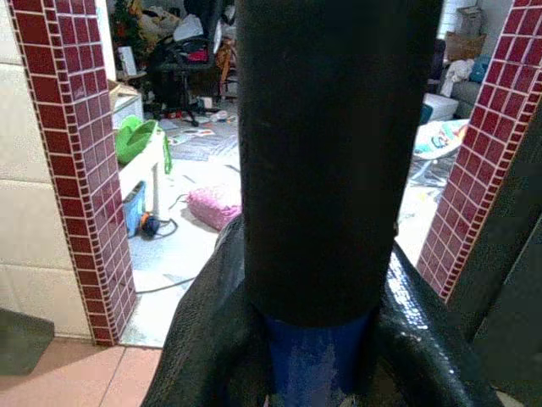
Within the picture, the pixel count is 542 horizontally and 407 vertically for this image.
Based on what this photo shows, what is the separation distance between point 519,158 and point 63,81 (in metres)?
0.897

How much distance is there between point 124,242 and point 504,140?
3.159 feet

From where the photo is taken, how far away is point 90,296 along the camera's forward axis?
2.867 ft

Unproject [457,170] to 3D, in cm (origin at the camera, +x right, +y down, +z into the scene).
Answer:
(47.4, -7.5, 87.3)

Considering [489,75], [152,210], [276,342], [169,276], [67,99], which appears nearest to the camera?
[276,342]

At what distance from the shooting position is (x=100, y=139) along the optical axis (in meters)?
0.774

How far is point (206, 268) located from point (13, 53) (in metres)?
0.725

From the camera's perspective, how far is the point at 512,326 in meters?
0.864

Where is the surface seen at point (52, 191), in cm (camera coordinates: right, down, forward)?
(-46.7, -1.8, 73.5)

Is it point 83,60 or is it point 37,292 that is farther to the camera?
point 37,292

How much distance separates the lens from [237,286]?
6.0cm

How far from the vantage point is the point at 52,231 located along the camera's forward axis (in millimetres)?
787

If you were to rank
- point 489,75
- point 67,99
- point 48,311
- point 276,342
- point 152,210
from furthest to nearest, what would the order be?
point 152,210 → point 48,311 → point 489,75 → point 67,99 → point 276,342

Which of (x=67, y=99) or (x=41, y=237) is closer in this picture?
(x=67, y=99)

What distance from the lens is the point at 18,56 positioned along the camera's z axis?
1.958ft

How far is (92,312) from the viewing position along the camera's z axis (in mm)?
900

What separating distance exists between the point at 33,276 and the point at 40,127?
41.3cm

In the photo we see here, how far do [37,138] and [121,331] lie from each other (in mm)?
584

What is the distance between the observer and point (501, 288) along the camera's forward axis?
33.71 inches

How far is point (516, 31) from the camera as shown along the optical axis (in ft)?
2.306

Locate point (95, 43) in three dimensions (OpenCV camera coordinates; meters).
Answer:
(-0.365, -0.324, 0.716)

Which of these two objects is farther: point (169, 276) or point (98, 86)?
point (169, 276)

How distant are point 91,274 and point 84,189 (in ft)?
0.756
